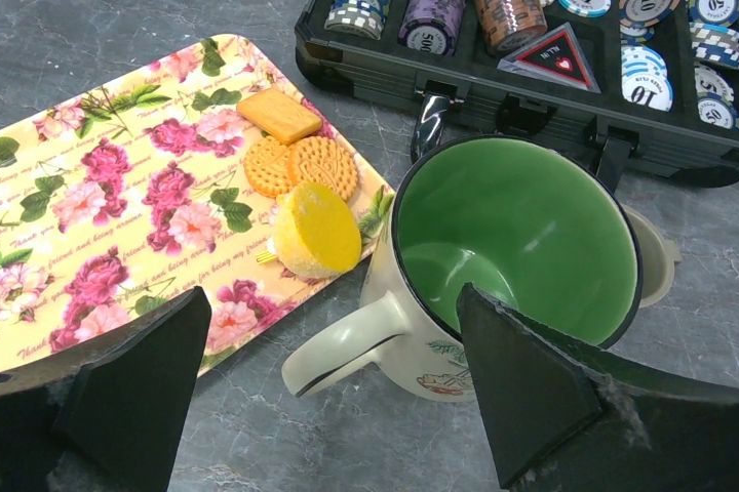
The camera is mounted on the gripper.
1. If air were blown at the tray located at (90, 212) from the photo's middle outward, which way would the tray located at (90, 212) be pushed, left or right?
Left.
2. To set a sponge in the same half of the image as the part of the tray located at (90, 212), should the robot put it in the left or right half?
Left.
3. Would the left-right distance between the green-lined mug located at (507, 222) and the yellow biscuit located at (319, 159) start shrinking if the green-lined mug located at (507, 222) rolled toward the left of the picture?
Yes.
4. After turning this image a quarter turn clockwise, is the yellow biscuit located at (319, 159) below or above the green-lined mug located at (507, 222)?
Above.
